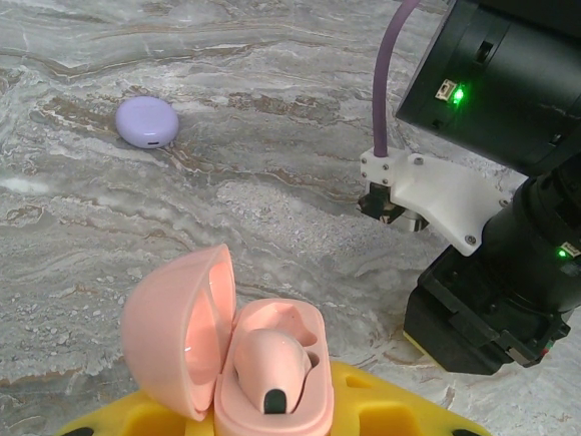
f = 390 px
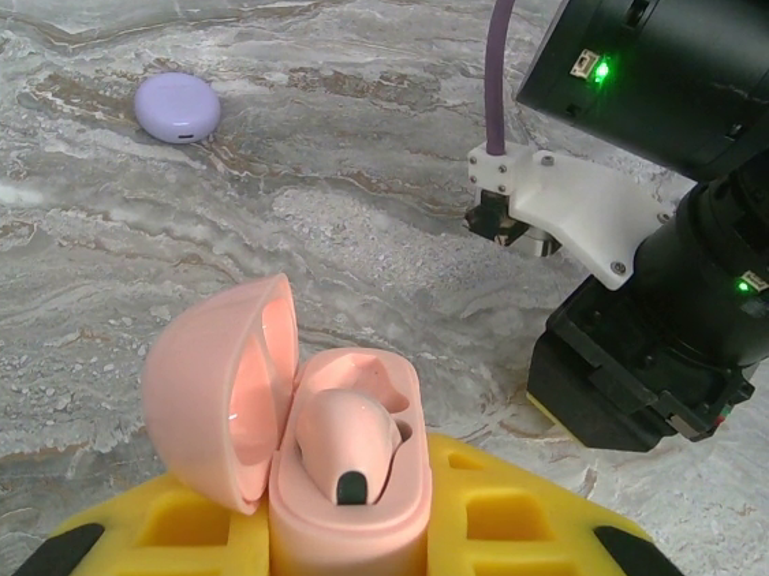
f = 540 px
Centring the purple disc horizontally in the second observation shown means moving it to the right.
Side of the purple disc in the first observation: left.
